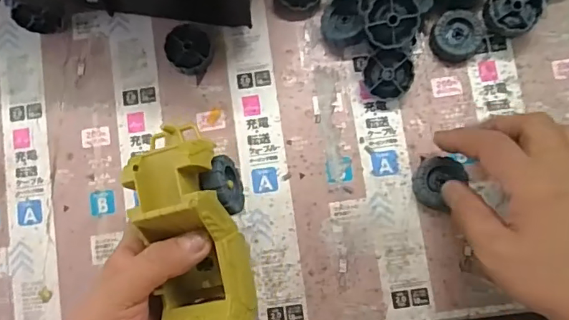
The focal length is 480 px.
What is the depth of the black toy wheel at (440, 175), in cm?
36.2
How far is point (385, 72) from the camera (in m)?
0.364
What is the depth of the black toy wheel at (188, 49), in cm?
38.7
